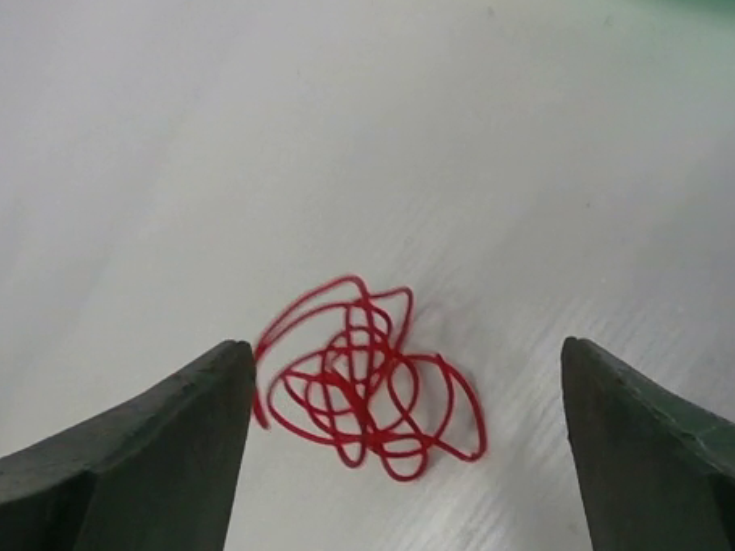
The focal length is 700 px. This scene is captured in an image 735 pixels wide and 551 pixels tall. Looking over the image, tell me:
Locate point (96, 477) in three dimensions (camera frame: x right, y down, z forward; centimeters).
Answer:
(-3.0, 2.2, 7.9)

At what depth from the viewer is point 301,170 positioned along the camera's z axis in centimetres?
26.7

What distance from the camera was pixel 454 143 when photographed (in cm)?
23.5

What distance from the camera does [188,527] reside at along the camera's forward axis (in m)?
0.108

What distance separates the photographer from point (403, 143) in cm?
24.7

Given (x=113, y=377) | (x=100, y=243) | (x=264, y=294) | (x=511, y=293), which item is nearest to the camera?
(x=511, y=293)

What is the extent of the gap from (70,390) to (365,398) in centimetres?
14.4

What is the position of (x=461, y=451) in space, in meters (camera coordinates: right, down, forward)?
(0.028, 0.052, 0.204)

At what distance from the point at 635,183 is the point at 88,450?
0.544ft

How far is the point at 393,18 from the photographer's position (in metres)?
0.266

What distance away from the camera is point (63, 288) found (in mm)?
319

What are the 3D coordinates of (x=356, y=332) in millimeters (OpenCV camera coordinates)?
(-3, 19, 234)

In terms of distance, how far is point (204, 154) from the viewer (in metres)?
0.298

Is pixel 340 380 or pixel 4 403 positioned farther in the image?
pixel 4 403

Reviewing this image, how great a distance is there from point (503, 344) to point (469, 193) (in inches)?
2.07

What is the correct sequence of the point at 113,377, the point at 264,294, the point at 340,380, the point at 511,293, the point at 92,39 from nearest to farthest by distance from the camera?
the point at 511,293, the point at 340,380, the point at 264,294, the point at 113,377, the point at 92,39

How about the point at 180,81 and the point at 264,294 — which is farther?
the point at 180,81

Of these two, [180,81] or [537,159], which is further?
[180,81]

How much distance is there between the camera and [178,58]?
1.065 feet

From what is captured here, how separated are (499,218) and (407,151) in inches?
1.79

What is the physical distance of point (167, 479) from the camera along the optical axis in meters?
0.100

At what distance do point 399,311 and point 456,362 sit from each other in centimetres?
2.7

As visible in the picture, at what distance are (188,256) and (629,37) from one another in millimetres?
182
